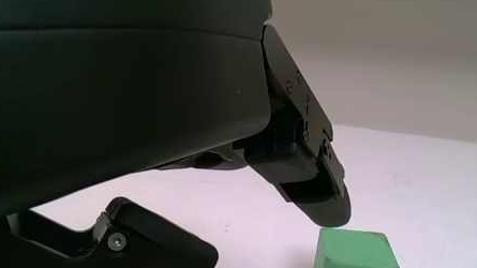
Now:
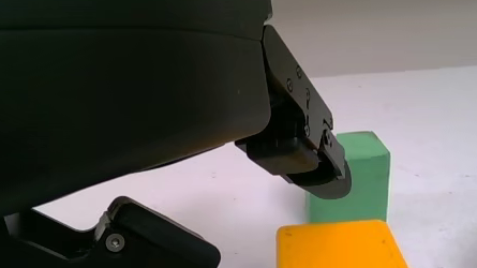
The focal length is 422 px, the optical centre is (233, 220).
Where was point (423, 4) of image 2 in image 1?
[443, 82]
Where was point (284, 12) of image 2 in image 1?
[312, 63]
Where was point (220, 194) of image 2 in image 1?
[232, 256]
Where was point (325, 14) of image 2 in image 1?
[350, 73]
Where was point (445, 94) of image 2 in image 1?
[450, 177]
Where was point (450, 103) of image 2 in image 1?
[454, 189]
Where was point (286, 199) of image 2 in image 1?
out of view
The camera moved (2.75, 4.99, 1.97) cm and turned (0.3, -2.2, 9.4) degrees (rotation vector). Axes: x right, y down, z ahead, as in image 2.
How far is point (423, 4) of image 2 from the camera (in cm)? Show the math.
Same point in image 1: (443, 82)
Lens distortion: small
Without the rotation = (443, 82) rotated by (-0.3, 2.2, -9.4) degrees = (437, 48)
Disparity in y = 48 − 4 = 44 px
Pixels from centre = 48 − 220 = -172 px
Depth = (focal length × move down − pixels from centre × move ahead) / disparity = (422 × 4.99 − (-172) × 1.97) / 44 = (2105.78 − (-338.84)) / 44 = 2444.62 / 44 = 55.6 cm
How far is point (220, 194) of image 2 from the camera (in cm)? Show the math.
Same point in image 1: (232, 256)
Lens distortion: small
Without the rotation = (232, 256) rotated by (-0.3, 2.2, -9.4) degrees = (254, 257)
Disparity in y = 257 − 194 = 63 px
Pixels from centre = 257 − 220 = 37 px
Depth = (focal length × move down − pixels from centre × move ahead) / disparity = (422 × 4.99 − 37 × 1.97) / 63 = (2105.78 − 72.89) / 63 = 2032.89 / 63 = 32.3 cm
